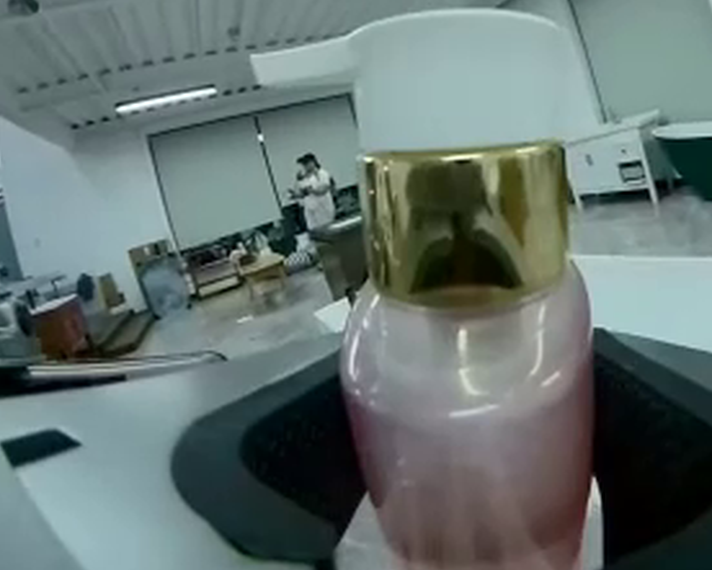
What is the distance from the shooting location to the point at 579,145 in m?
3.191

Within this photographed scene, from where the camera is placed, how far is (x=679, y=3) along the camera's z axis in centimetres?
194.9

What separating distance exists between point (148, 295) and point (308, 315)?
2949 millimetres

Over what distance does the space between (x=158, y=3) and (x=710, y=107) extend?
4.916 metres

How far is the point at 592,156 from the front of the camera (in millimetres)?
3114

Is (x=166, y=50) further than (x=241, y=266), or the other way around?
(x=241, y=266)

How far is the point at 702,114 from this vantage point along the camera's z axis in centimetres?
230.7

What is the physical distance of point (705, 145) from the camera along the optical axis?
1898 mm

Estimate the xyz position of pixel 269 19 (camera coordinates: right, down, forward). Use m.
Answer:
(-1.060, -2.566, 3.505)

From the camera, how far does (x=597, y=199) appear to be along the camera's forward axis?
139.69 inches

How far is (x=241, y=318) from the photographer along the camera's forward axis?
4336mm

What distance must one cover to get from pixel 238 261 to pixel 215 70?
7.388ft

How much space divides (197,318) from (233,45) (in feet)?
10.245

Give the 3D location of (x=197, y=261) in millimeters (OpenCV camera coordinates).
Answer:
(-2273, -250, 5914)

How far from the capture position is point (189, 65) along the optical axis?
409.4cm

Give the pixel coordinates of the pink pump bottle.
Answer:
[465, 424]

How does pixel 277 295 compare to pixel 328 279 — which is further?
pixel 277 295

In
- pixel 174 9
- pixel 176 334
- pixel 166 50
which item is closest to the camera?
pixel 174 9
